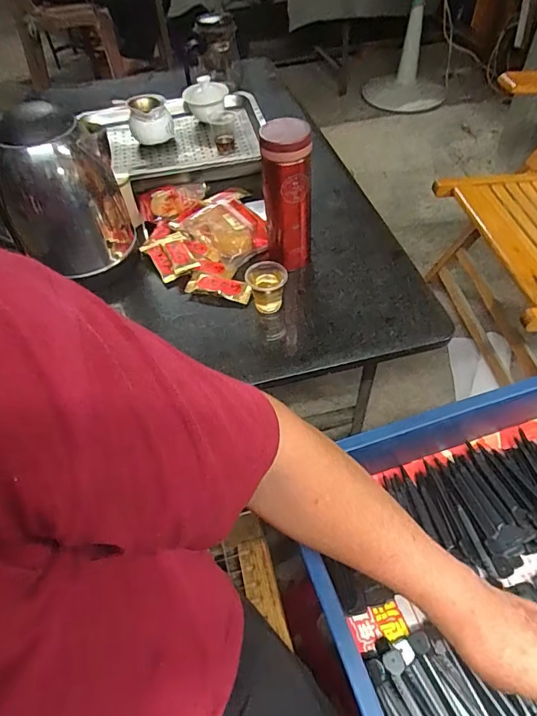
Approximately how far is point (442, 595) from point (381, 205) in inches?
58.64

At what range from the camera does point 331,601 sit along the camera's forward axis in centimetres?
36.2

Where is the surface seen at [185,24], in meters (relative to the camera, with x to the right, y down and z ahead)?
(-0.409, -1.637, 2.288)

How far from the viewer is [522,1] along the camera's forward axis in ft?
6.000

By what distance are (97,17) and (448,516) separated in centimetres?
242.8

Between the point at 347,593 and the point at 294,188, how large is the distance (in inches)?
17.14

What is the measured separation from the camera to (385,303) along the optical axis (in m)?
0.606

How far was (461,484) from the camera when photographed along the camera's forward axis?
478 millimetres

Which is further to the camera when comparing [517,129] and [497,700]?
[517,129]

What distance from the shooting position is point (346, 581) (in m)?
0.413

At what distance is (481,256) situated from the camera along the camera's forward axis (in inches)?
50.06

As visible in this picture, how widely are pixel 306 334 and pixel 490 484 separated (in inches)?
10.26

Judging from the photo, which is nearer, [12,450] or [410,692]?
[12,450]

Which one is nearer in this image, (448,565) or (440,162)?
(448,565)

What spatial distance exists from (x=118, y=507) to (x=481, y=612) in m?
0.279

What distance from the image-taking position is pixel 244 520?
495 mm

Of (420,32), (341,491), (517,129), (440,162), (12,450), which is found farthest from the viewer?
(420,32)

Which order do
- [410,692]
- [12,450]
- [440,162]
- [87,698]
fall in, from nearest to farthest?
[12,450], [87,698], [410,692], [440,162]

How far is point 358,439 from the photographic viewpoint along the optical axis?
17.85 inches

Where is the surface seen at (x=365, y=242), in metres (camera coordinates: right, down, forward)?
(0.143, -0.170, 0.685)

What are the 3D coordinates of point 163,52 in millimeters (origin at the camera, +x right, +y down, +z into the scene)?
(-491, -1423, 2171)

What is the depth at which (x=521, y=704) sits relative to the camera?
37.0cm

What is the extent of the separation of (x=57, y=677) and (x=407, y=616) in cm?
33.5
